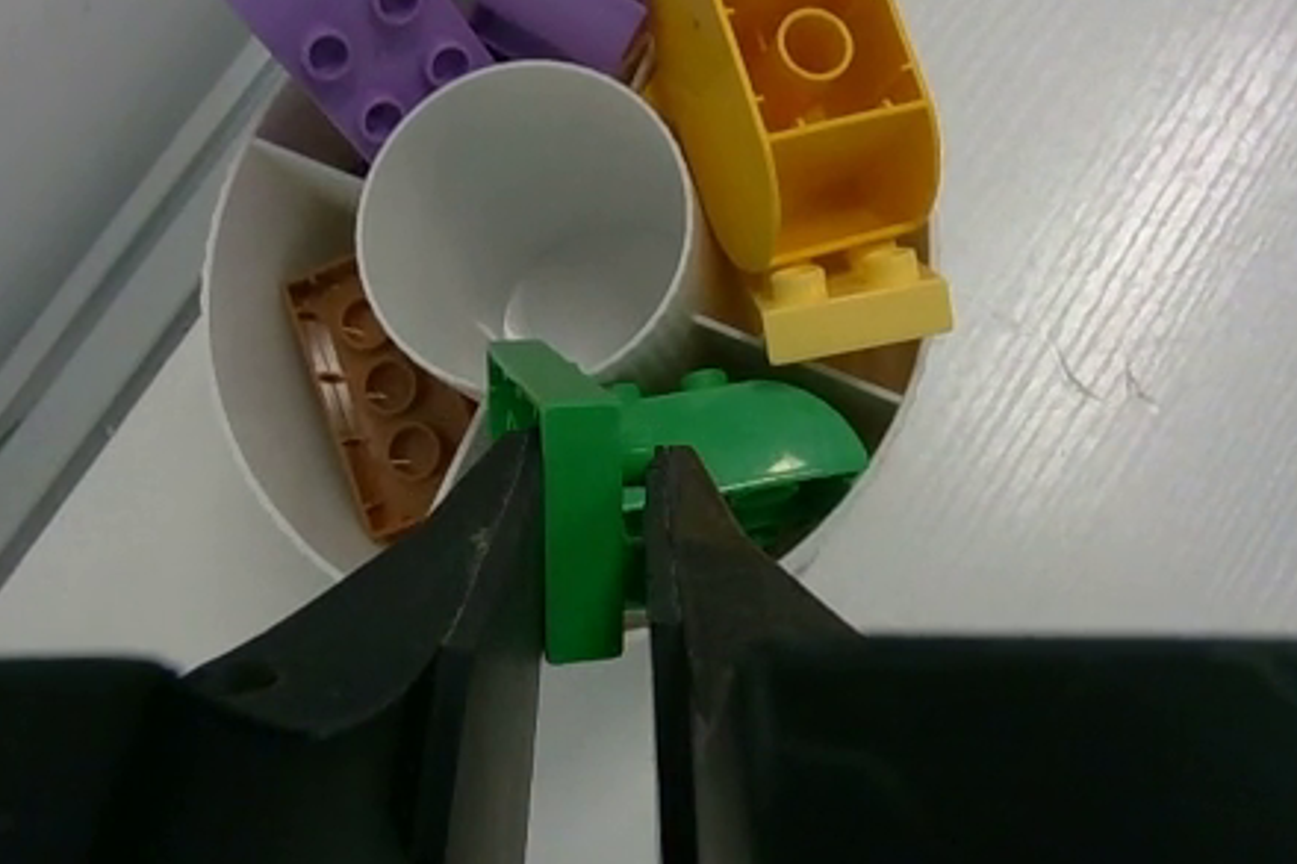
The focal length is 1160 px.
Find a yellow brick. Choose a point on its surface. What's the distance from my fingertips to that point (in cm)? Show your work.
Where the fingertips would meet: at (596, 470), depth ≈ 14.9 cm
Yellow brick: at (797, 92), depth ≈ 18.8 cm
Ahead = object depth − fingertip depth = 18.8 − 14.9 = 3.9 cm
Right of the fingertips ≈ 3.1 cm
Down from the fingertips ≈ -5.7 cm
Straight-line distance = √(ahead² + right² + down²) = √(3.9² + 3.1² + (-5.7)²) = 7.6 cm
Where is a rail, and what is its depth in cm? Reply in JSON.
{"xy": [134, 240], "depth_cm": 37.3}
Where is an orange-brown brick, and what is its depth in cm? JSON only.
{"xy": [369, 402], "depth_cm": 25.0}
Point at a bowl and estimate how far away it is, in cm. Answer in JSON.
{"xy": [231, 314], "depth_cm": 24.2}
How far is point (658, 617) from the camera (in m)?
0.093
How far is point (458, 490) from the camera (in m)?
0.127
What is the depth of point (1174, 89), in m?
0.309
